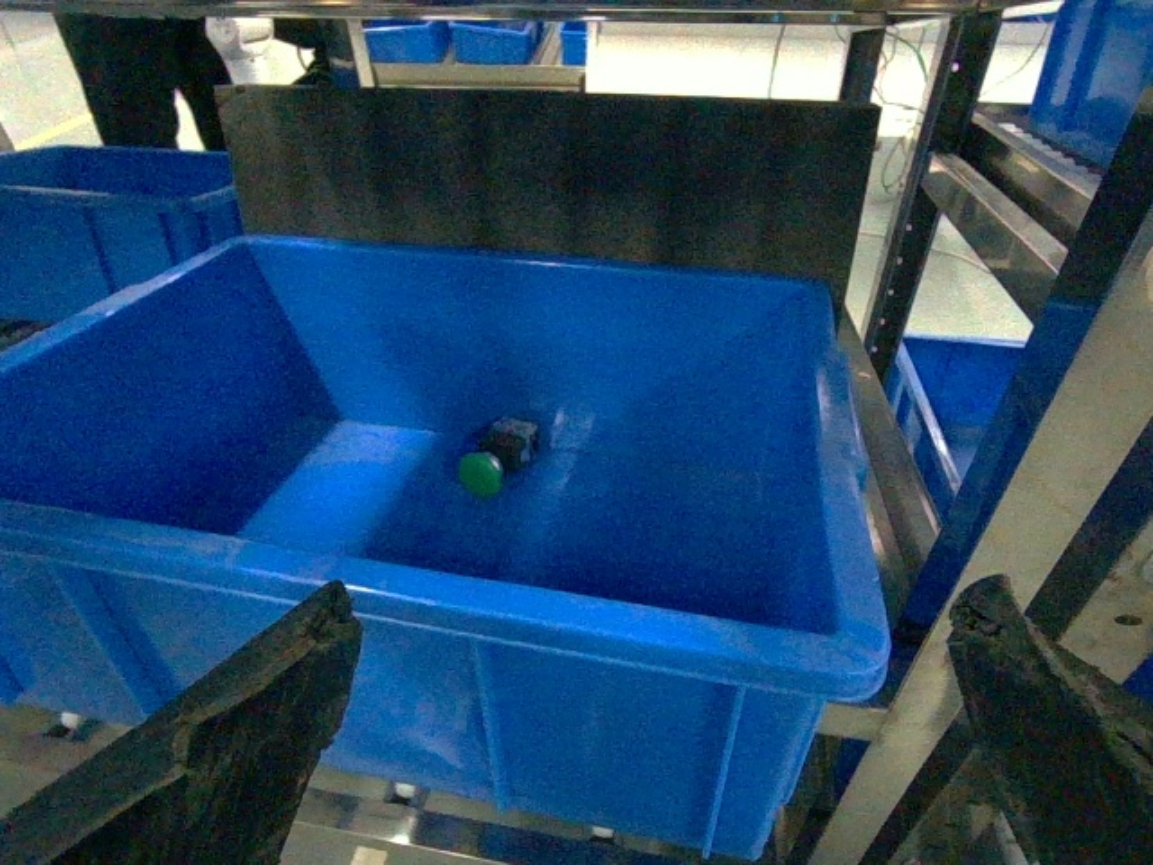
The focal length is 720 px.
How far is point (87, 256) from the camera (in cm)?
83.6
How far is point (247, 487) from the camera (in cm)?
57.1
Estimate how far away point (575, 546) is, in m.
0.519
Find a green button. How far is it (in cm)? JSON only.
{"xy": [483, 469], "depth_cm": 54.5}
